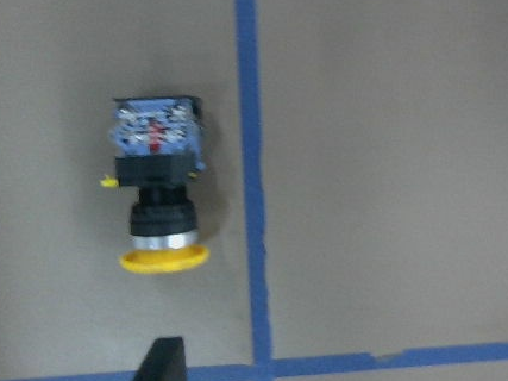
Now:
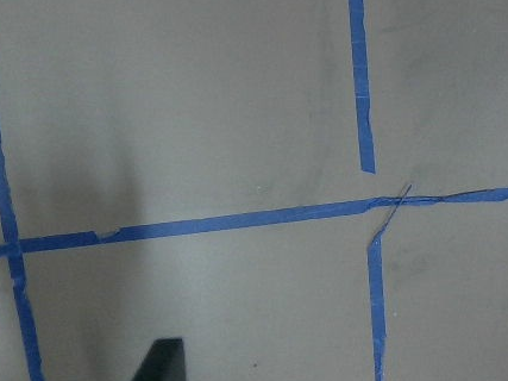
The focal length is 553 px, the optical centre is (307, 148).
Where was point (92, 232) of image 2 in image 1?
[366, 354]
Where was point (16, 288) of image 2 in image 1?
out of view
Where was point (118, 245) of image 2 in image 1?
[398, 374]
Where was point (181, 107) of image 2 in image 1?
[501, 197]
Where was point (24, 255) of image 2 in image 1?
[275, 380]
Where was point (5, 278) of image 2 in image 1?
out of view
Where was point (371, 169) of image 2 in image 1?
out of view
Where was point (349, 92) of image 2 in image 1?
out of view
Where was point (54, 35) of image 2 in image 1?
[349, 96]
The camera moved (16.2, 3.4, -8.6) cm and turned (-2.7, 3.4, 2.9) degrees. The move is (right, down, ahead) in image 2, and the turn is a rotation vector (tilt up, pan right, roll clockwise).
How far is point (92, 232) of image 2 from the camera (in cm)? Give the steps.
Match in image 1: (366, 354)
Lens distortion: small
With the camera's turn undone = (366, 354) rotated by (2.7, -3.4, -2.9) degrees = (342, 322)
Parallax in x = 342 - 92 = 250 px
Pixels from centre = 342 - 307 = 35 px
Depth = (focal length × move right - pixels from centre × move ahead) / parallax = (553 × 16.2 - 35 × (-8.6)) / 250 = (8958.6 - (-301)) / 250 = 9259.6 / 250 = 37.0 cm
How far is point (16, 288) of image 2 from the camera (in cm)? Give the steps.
Match in image 1: out of view, so can't triangulate
Depth by eye ≈ 37.2 cm
